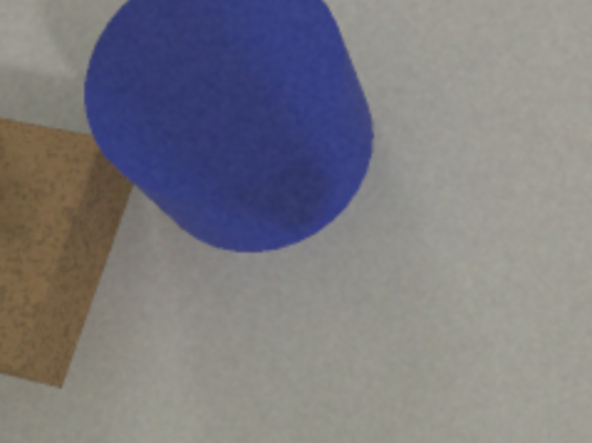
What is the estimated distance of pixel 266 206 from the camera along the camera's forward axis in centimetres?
24.4

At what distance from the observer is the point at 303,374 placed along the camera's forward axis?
0.856 ft

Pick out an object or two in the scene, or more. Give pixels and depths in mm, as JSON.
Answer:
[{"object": "cylinder", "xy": [231, 105], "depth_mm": 239}]

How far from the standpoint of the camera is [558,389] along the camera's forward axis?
0.245m

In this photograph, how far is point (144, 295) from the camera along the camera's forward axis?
27.7 cm

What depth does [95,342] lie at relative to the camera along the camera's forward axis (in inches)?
10.87

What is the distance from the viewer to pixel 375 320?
261 mm

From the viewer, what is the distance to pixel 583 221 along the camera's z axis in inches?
10.09
